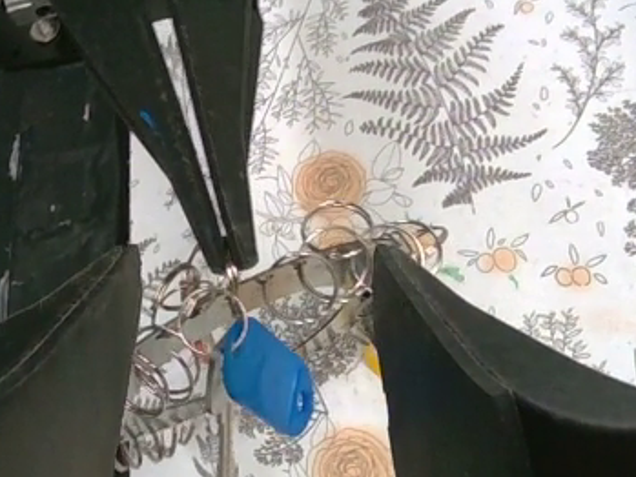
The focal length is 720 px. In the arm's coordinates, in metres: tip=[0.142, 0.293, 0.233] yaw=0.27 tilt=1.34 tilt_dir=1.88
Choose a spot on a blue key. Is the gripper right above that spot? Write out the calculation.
Blue key: at (266, 374)
Going straight down, the gripper lands at: (291, 339)
Gap right in the image: about -0.006 m
Gap up in the image: about -0.013 m
Image right, in the arm's axes = (cos(yaw), sin(yaw)) = (cos(0.27), sin(0.27)) = (0.964, 0.267)
Image up, in the arm's axes = (-sin(yaw), cos(yaw)) = (-0.267, 0.964)
Move = gap right * image right + gap up * image up = -0.006 * (0.964, 0.267) + (-0.013) * (-0.267, 0.964) = (-0.002, -0.014) m
Goal = tip + move = (0.142, 0.293) + (-0.002, -0.014) = (0.140, 0.279) m
Distance to move = sqrt((-0.002)^2 + (-0.014)^2) = 0.014 m
Lined up (within 0.02 m)? 0.014 < 0.02, so yes
